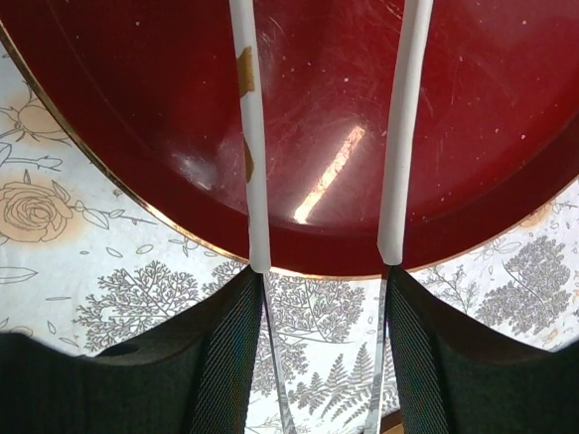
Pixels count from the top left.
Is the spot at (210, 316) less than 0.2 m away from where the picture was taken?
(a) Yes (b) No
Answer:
a
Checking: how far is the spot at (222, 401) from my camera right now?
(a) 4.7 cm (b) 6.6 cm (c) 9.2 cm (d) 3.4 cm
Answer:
c
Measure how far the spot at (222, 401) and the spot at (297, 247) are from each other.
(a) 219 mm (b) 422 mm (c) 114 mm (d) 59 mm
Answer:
c
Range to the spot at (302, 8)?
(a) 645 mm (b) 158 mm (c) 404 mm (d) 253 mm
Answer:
b
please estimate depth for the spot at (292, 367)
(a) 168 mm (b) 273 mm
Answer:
b
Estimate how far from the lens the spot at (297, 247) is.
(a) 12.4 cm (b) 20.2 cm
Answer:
b
